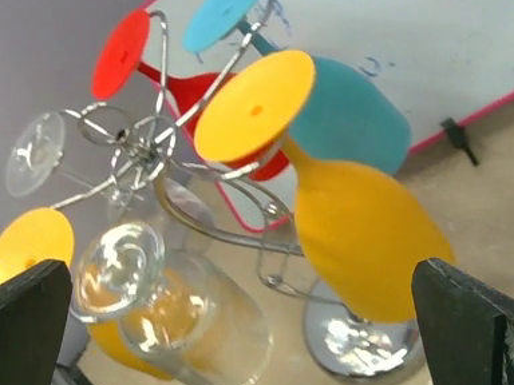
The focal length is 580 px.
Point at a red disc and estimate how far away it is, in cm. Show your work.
Location: (123, 50)
Endpoints: (99, 99), (143, 11)
Span in the image = √((143 - 99)² + (99 - 11)²) = 98 px
Actual span ≈ 7.3 cm
Depth = focal length · actual span / span in the image = 580 · 7.3 / 98 = 43.2 cm
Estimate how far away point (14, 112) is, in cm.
75.1
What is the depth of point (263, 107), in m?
0.294
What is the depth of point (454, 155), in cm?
61.7
